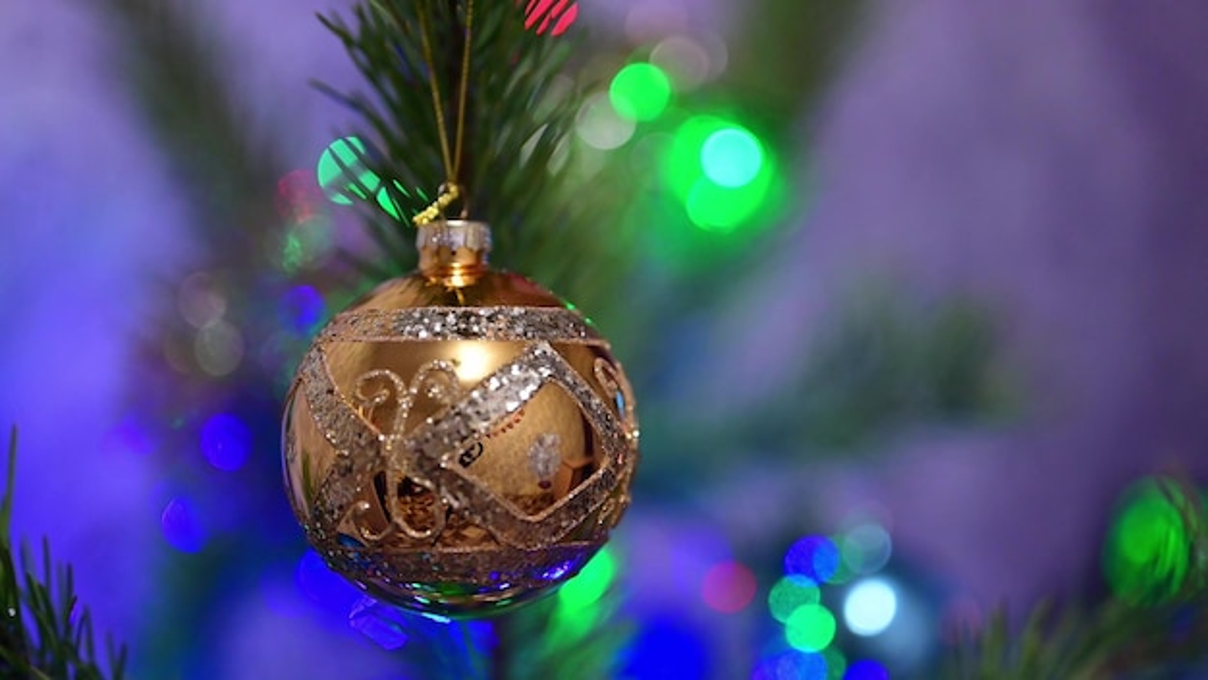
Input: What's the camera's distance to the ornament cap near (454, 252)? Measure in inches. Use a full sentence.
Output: Relative to the camera, the ornament cap near (454, 252) sits at a depth of 16.9 inches.
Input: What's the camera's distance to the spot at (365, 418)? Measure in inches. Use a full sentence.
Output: Relative to the camera, the spot at (365, 418) sits at a depth of 16.1 inches.
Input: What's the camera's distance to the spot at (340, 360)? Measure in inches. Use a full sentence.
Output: Relative to the camera, the spot at (340, 360) sits at a depth of 16.4 inches.
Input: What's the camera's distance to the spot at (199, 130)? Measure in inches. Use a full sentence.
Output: Relative to the camera, the spot at (199, 130) sits at a depth of 24.5 inches.
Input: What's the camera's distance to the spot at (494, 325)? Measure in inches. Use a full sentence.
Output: Relative to the camera, the spot at (494, 325) sits at a depth of 16.4 inches.
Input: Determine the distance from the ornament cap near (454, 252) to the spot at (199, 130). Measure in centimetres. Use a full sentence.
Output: The real-world distance between the ornament cap near (454, 252) and the spot at (199, 130) is approximately 22.1 centimetres.
